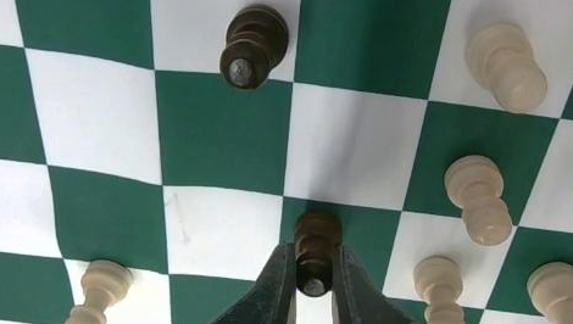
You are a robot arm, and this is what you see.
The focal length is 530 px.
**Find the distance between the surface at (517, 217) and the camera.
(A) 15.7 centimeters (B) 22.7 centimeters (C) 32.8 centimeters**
(A)

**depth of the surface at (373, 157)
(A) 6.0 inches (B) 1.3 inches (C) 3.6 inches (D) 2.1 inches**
(A)

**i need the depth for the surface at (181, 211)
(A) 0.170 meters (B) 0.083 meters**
(A)

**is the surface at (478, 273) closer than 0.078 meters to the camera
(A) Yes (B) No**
(B)

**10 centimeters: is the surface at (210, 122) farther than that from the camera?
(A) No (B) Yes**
(B)

